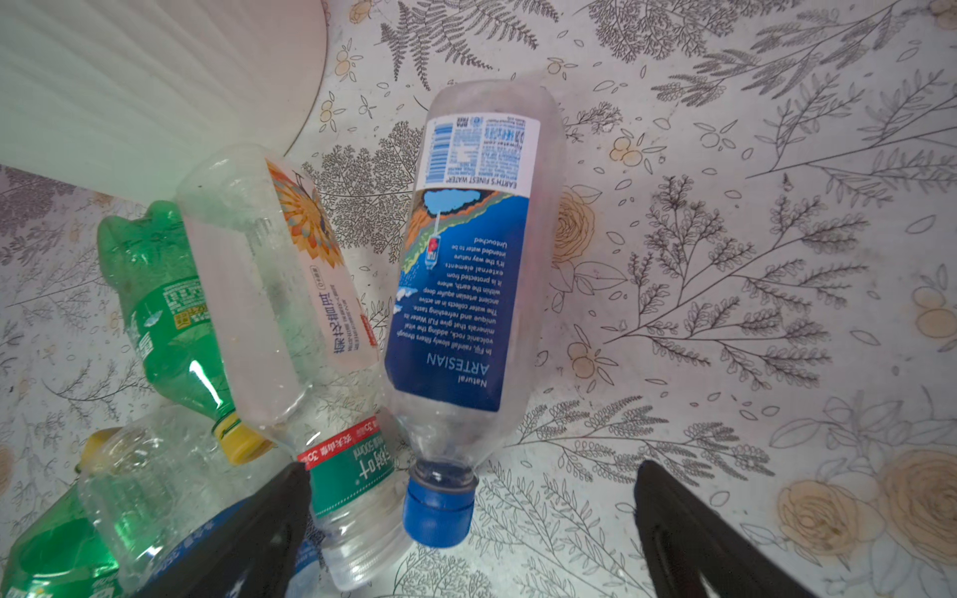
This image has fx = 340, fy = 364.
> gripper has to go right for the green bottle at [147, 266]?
no
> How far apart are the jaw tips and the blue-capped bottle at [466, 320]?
4.9 cm
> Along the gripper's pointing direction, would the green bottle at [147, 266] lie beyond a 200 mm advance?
no
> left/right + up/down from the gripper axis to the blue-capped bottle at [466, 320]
left by 0.1 cm, then up by 2.4 cm
